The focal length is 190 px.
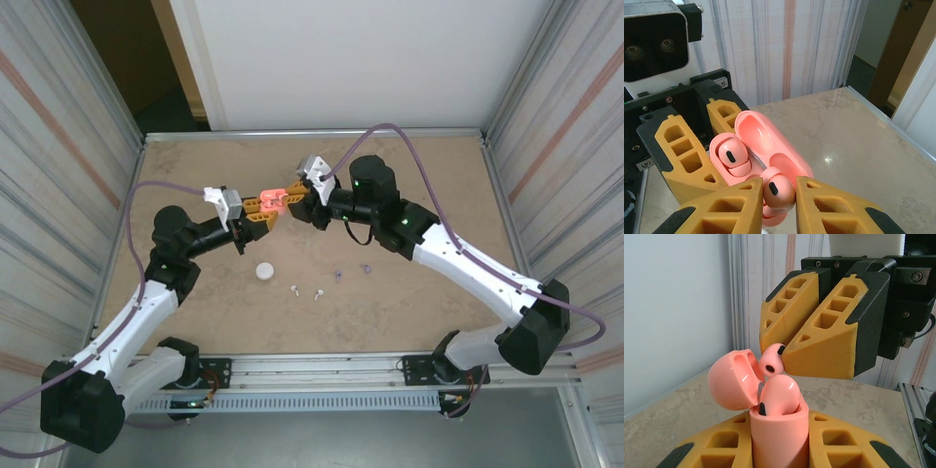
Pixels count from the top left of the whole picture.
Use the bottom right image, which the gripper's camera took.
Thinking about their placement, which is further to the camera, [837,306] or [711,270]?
[711,270]

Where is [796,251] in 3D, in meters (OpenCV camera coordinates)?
(0.072, -0.377, 0.727)

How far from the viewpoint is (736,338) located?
963mm

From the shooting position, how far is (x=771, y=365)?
9.7 centimetres

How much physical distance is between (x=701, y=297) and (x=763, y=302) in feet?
2.432

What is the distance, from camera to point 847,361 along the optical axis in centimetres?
9.8

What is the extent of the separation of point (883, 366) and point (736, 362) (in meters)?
0.786

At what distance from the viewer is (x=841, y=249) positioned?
0.143m

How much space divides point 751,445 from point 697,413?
1.782 ft

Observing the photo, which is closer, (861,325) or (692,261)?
(861,325)

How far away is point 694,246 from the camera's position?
2.287 ft

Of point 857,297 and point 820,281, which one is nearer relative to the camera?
point 857,297

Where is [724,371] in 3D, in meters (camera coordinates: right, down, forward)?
(-0.018, 0.007, 0.063)

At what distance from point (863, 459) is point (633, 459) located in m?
0.522

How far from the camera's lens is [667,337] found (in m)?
0.679

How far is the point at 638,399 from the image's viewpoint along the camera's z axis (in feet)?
2.054

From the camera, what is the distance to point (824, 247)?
26.97 inches
